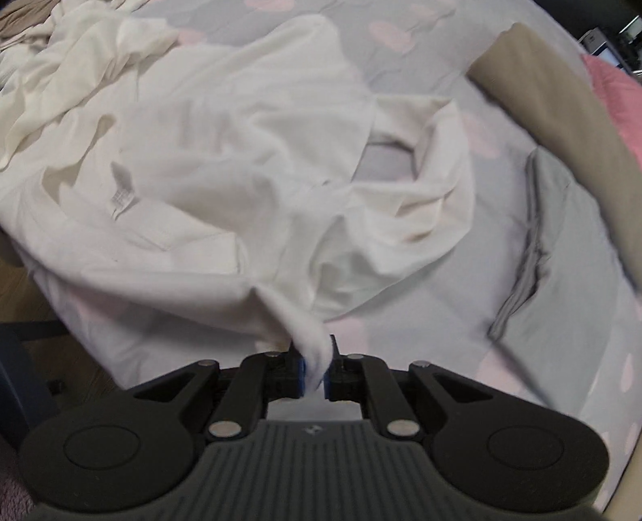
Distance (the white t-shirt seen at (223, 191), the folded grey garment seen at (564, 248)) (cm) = 34.4
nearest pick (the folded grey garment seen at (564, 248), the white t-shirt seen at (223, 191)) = white t-shirt
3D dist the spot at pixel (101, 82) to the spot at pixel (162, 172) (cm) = 17.5
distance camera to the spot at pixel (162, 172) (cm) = 19.7
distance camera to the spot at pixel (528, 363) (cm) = 23.1
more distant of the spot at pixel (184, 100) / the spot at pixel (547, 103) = spot at pixel (547, 103)
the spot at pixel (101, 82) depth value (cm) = 21.8
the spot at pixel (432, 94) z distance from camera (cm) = 30.6
